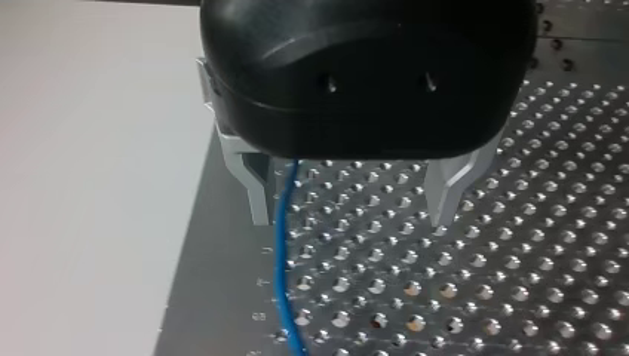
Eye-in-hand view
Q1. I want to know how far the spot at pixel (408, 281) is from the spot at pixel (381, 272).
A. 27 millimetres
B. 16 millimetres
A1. B

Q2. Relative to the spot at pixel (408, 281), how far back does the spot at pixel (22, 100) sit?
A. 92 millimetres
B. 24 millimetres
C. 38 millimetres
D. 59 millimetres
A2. A

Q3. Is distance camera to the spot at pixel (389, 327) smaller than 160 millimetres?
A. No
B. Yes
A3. A

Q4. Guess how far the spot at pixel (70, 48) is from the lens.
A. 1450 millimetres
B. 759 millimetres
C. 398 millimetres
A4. C

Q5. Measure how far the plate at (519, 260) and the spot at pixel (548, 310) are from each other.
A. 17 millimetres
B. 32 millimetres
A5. B

